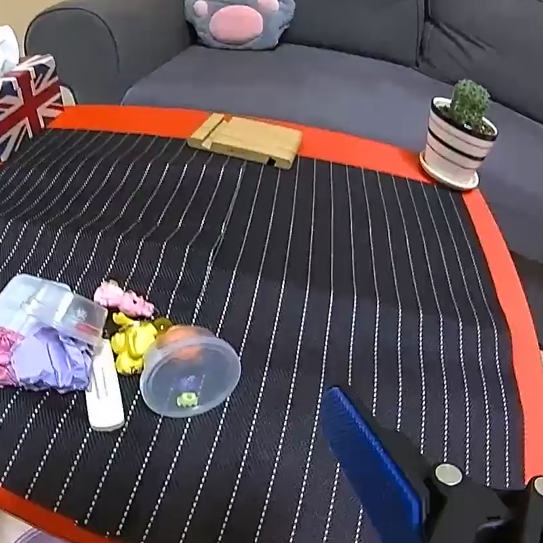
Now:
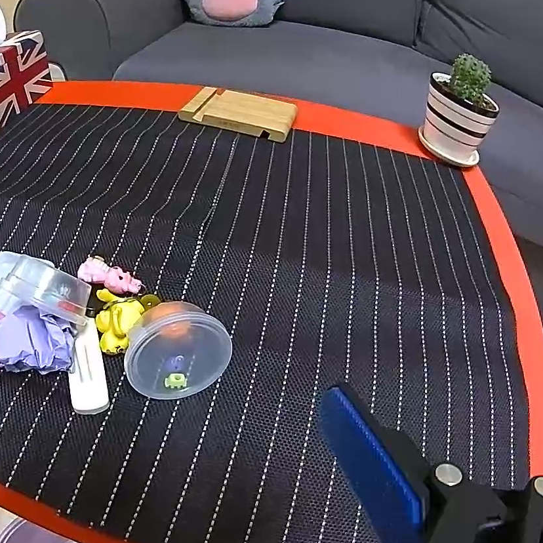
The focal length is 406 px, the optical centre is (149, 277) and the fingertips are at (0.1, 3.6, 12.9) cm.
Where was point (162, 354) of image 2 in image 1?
[175, 374]
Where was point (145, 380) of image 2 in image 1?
[159, 398]
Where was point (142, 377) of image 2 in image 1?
[156, 396]
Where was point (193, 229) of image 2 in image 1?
[203, 255]
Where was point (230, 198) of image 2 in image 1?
[238, 224]
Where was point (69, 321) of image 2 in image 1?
[87, 342]
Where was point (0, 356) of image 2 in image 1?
[21, 375]
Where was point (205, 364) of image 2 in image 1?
[215, 384]
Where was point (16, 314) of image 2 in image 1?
[36, 336]
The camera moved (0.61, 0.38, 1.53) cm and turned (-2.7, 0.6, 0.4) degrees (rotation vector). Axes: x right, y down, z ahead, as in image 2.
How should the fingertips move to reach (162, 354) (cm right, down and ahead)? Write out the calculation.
In image 1: (175, 374)
Lens distortion: small
Without the rotation = (175, 374) rotated by (2.7, -0.6, -0.4) degrees = (171, 354)
Parallax in x = 171 - 162 = 9 px, too small to triangulate
Depth by eye ≈ 21.2 cm
Right of the camera = (x - centre x) * depth / focal length = (162 - 149) * 21.2 / 406 = 0.7 cm
Down from the camera = (y - centre y) * depth / focal length = (354 - 277) * 21.2 / 406 = 4.0 cm
From the fingertips = (right, down, depth) - fingertips = (0.7, 4.0, 21.2) - (0.1, 3.6, 12.9) = (0.6, 0.4, 8.3) cm
Is that point where the fingertips would close? no
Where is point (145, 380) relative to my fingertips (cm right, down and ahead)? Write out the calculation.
In image 1: (159, 398)
Lens distortion: too large to triangulate
Depth by eye ≈ 21.9 cm
Right of the camera = (x - centre x) * depth / focal length = (145 - 149) * 21.9 / 406 = -0.2 cm
Down from the camera = (y - centre y) * depth / focal length = (380 - 277) * 21.9 / 406 = 5.6 cm
From the fingertips = (right, down, depth) - fingertips = (-0.2, 5.6, 21.9) - (0.1, 3.6, 12.9) = (-0.3, 2.0, 9.0) cm
Is that point where the fingertips would close? no
